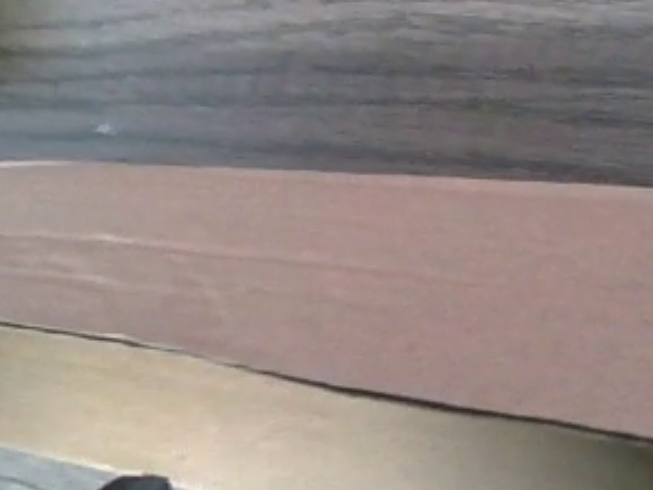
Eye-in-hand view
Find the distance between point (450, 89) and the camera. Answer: 24.4 cm.
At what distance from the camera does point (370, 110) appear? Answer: 25.6 cm.
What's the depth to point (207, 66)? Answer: 28.8 cm.
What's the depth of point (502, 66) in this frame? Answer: 23.6 cm.
